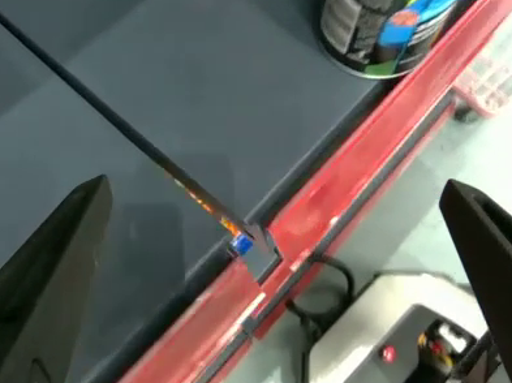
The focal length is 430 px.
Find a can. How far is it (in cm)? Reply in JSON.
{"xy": [387, 7], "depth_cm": 19.1}
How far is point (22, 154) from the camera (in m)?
0.221
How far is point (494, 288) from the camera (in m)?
0.101
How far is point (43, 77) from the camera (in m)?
0.236
